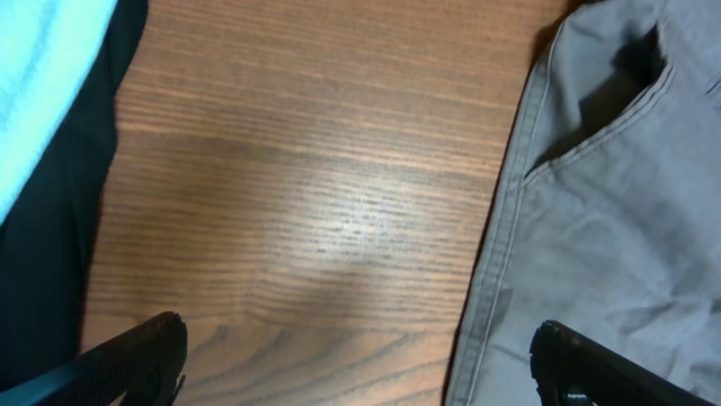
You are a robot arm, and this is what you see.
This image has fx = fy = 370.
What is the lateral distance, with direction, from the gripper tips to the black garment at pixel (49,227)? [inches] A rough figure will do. 5 in to the left
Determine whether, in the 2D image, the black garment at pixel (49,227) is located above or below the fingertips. Above
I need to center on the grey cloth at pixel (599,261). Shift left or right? Right
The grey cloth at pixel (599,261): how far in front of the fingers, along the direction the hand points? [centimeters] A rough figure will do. 12 cm
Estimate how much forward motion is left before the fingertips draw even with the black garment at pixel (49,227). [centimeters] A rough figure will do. 6 cm
